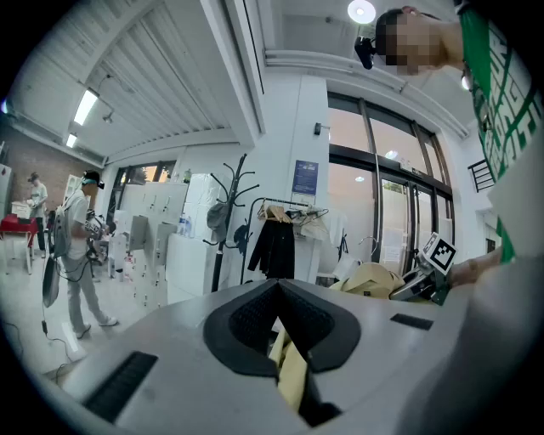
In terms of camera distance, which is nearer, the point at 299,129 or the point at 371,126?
the point at 299,129

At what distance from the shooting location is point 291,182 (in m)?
1.59

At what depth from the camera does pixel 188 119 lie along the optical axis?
4.826 feet

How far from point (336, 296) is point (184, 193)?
1579mm

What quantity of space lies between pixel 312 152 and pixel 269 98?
142.4 centimetres

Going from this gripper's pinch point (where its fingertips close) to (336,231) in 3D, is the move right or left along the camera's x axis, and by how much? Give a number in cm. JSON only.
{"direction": "right", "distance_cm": 65.3}

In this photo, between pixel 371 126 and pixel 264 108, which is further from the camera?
pixel 371 126

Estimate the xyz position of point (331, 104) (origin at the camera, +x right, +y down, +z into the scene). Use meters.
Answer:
(1.251, -2.437, 2.091)

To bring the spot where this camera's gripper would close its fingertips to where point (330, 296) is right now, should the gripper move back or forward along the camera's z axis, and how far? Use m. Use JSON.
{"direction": "back", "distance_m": 0.036}

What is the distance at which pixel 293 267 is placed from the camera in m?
1.16

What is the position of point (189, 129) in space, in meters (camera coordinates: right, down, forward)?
(-1.460, -1.513, 1.725)

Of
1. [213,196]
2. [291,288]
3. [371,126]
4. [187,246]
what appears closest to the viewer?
[291,288]

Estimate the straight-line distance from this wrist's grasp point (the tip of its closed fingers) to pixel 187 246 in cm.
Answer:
123.4

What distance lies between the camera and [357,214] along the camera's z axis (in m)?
1.77

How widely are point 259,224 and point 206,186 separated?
746mm

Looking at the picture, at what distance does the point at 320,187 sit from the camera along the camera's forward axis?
1.54m

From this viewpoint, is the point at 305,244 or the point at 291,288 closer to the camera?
the point at 291,288

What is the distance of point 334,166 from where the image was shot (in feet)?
6.27

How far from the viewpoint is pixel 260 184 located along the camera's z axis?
1.62m

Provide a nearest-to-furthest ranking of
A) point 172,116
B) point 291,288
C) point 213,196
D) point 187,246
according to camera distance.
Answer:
point 291,288 < point 187,246 < point 213,196 < point 172,116

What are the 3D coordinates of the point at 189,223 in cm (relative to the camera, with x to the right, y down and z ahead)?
(-86.7, 7.2, 119.2)

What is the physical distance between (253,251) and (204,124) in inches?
81.13

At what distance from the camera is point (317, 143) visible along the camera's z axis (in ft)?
5.34

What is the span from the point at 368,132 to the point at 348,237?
214.5 cm

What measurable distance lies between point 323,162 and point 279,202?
83.1 cm

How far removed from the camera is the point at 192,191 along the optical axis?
123.6 centimetres

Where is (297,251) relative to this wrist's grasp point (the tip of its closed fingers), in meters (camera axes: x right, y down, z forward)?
(0.277, 0.362, 1.364)
